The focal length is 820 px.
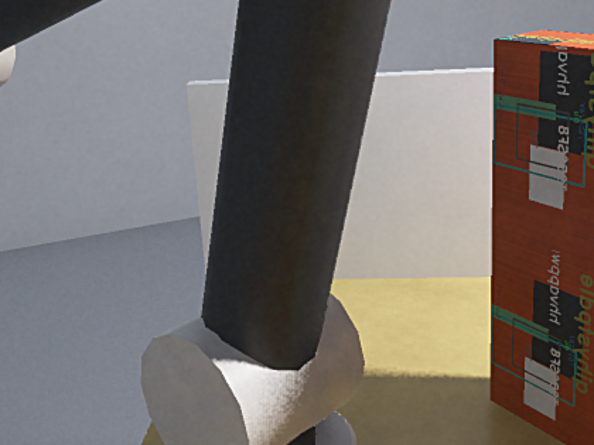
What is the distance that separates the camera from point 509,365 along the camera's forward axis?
66.5cm

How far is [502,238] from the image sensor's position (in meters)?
0.635

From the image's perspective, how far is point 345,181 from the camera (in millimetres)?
476

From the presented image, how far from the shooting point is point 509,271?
2.094 feet

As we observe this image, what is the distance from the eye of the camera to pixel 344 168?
18.43 inches

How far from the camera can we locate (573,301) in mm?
592

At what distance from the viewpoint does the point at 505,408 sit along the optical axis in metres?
0.683

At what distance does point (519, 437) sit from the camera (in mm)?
648
